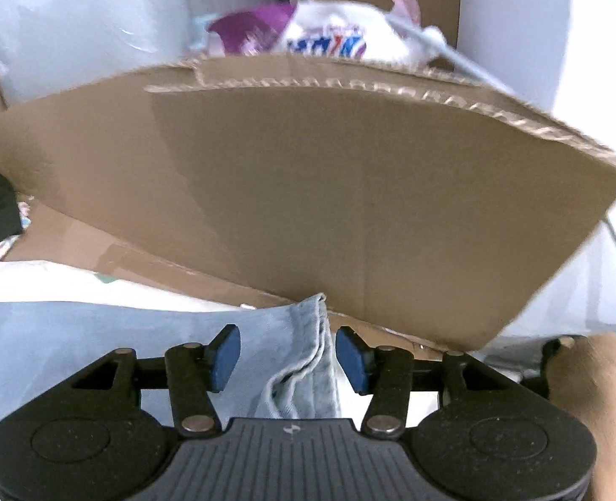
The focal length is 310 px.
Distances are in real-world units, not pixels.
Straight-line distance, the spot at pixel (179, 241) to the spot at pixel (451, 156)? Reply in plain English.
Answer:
I get 26.2 cm.
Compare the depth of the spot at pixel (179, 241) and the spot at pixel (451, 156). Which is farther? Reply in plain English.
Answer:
Looks like the spot at pixel (179, 241).
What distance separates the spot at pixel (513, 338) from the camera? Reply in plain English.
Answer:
I'd say 22.2 cm.
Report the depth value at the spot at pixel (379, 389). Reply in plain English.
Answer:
It's about 7.2 cm away.
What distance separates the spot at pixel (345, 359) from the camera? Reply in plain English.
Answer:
About 11.6 cm from the camera.
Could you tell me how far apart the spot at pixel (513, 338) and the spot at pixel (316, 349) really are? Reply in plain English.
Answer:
Somewhere around 17.2 cm.
